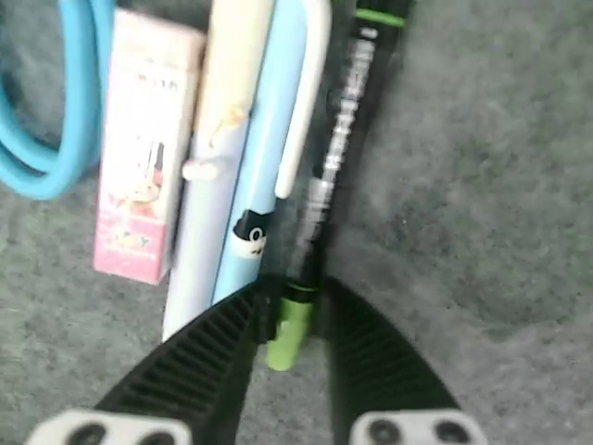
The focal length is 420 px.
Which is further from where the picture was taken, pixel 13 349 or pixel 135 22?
pixel 13 349

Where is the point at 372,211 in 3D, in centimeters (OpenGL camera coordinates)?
(1.8, 0.3, -11.1)

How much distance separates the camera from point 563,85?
9.9 cm

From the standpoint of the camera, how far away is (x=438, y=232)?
0.11 metres

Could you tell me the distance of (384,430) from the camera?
7.4 centimetres

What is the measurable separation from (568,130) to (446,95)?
0.105 ft

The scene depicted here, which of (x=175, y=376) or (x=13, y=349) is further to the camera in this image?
(x=13, y=349)

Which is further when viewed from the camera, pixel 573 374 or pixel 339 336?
pixel 573 374

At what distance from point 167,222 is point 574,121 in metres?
0.10

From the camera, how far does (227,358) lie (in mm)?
93

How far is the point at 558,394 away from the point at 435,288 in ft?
0.20

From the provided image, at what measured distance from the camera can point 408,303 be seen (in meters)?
0.12

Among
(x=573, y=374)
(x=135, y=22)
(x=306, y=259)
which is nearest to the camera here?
(x=135, y=22)

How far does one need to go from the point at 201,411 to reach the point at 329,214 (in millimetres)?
54

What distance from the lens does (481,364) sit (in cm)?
13.1

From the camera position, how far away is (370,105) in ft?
0.32

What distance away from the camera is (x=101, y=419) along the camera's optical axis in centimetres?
7.2

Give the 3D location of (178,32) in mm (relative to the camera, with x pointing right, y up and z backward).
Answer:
(-25, 38, -84)

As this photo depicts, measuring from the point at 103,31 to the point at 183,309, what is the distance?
2.76 inches

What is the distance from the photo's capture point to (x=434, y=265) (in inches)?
4.63

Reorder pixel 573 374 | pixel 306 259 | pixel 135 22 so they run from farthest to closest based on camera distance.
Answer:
pixel 573 374 → pixel 306 259 → pixel 135 22

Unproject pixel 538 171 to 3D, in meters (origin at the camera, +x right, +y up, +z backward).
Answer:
(0.059, 0.013, -0.107)

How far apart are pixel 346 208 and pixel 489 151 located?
3.8 centimetres
